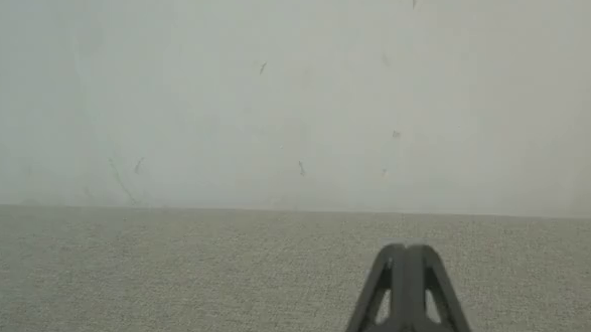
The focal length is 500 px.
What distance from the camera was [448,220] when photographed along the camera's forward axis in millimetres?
458

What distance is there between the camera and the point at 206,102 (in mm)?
664

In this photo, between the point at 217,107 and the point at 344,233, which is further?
the point at 217,107

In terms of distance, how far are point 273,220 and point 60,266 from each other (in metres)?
0.18

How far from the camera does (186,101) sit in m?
0.67

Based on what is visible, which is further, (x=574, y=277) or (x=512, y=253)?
(x=512, y=253)

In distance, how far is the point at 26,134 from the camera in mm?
776

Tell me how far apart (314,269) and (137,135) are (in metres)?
0.40

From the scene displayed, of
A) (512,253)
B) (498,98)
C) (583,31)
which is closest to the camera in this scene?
(512,253)

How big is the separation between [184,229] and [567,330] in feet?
1.17

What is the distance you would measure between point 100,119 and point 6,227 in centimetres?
19.6

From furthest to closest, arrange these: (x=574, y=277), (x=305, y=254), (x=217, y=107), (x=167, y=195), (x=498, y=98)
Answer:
(x=167, y=195) > (x=217, y=107) > (x=498, y=98) > (x=305, y=254) > (x=574, y=277)

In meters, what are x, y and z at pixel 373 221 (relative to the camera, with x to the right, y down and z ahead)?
(0.074, 0.054, 0.479)

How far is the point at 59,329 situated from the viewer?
1.236 feet

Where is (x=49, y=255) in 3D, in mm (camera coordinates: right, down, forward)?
(-214, 81, 494)

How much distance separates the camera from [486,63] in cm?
52.9

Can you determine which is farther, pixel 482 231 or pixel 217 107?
pixel 217 107

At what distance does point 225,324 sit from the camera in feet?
1.16

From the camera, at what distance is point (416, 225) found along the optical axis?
1.499ft

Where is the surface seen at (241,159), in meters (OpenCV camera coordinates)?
(-0.068, -0.008, 0.684)

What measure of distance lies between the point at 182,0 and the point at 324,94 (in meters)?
0.19

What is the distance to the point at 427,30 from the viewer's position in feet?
1.76

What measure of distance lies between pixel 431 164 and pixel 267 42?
9.46 inches
